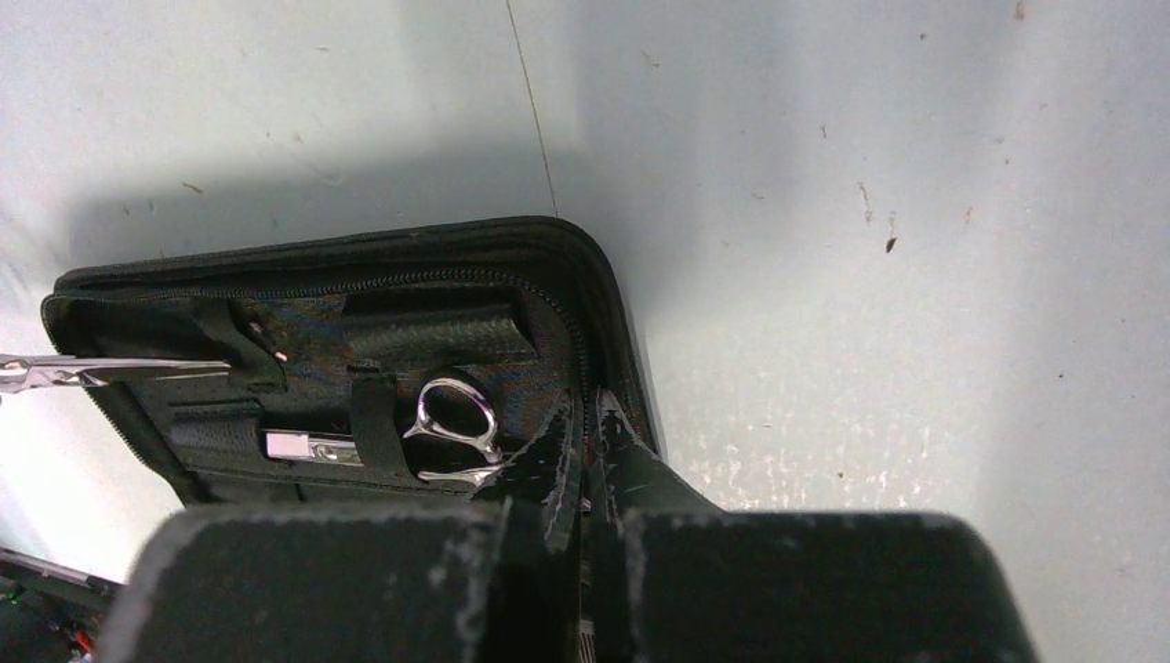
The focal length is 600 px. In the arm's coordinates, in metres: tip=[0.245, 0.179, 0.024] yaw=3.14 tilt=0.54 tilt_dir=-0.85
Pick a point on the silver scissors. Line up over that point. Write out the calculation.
Silver scissors: at (144, 369)
Spot straight below the gripper: (606, 376)
Gap right in the image ≈ -0.151 m
Gap up in the image ≈ -0.015 m
Image right, in the arm's axes = (cos(yaw), sin(yaw)) = (cos(3.14), sin(3.14)) = (-1.000, 0.002)
Image up, in the arm's axes = (-sin(yaw), cos(yaw)) = (-0.002, -1.000)
Move = gap right × image right + gap up × image up = -0.151 × (-1.000, 0.002) + (-0.015) × (-0.002, -1.000) = (0.151, 0.015) m
Target = tip + move = (0.245, 0.179) + (0.151, 0.015) = (0.396, 0.194) m
Distance to move = √(0.151² + 0.015²) = 0.152 m
Lined up already (within 0.02 m)? 0.152 ≥ 0.02, so no
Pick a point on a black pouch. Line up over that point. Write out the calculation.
Black pouch: at (338, 318)
Spot straight below the gripper: (606, 376)
Gap right in the image ≈ -0.070 m
Gap up in the image ≈ 0.015 m
Image right, in the arm's axes = (cos(yaw), sin(yaw)) = (cos(3.14), sin(3.14)) = (-1.000, 0.002)
Image up, in the arm's axes = (-sin(yaw), cos(yaw)) = (-0.002, -1.000)
Move = gap right × image right + gap up × image up = -0.070 × (-1.000, 0.002) + 0.015 × (-0.002, -1.000) = (0.070, -0.015) m
Target = tip + move = (0.245, 0.179) + (0.070, -0.015) = (0.315, 0.164) m
Distance to move = √(0.070² + (-0.015)²) = 0.072 m
Lined up already (within 0.02 m)? 0.072 ≥ 0.02, so no
